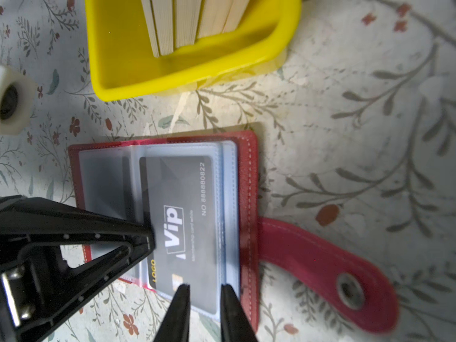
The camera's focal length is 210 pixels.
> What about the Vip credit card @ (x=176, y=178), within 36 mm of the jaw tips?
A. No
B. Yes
A
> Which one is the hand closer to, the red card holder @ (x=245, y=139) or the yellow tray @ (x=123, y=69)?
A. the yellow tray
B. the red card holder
B
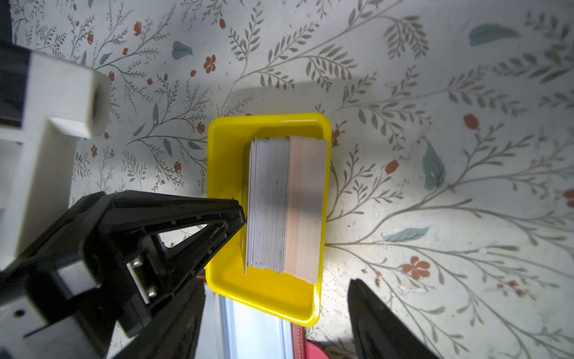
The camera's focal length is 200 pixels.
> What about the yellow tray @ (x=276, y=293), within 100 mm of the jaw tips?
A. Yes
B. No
A
